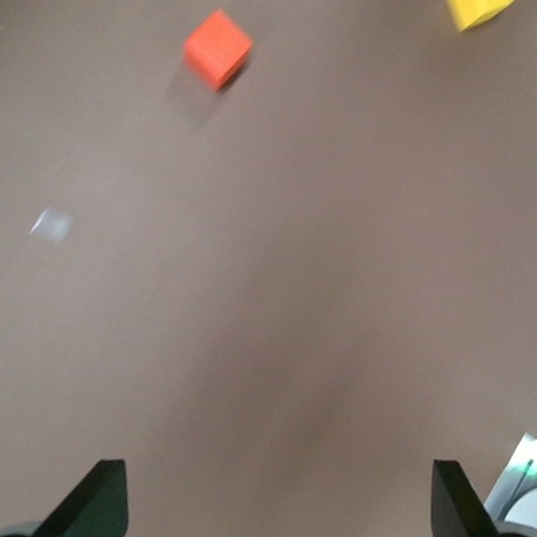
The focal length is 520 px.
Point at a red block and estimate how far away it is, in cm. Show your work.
Pixel: (217, 50)
Opposite edges: (197, 30), (236, 70)
Size in the image = √((236 - 197)² + (70 - 30)²) = 56 px
Real size ≈ 5.4 cm
Distance from the camera = focal length · real size / size in the image = 520 · 5.4 / 56 = 50.1 cm
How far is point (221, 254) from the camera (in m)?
0.58
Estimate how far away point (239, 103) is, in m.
0.58
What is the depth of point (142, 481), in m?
0.57
